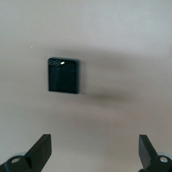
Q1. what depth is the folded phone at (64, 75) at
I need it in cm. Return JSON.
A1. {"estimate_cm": 34.2}

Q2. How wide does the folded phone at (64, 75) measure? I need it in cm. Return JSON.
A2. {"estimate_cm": 7.3}

